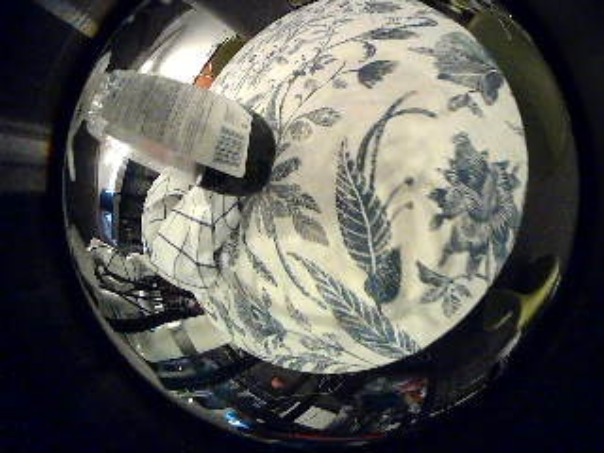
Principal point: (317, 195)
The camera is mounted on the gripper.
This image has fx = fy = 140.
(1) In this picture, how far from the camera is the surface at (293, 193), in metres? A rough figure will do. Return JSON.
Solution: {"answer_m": 0.11}
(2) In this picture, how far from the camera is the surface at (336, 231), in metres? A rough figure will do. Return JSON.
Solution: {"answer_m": 0.09}
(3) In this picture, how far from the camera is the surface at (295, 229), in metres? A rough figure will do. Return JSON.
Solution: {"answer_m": 0.11}
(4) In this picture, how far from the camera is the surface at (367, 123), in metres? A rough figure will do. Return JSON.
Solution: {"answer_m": 0.09}
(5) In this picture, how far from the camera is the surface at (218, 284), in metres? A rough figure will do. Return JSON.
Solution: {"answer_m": 0.16}
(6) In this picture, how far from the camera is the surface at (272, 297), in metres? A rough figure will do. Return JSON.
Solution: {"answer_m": 0.11}
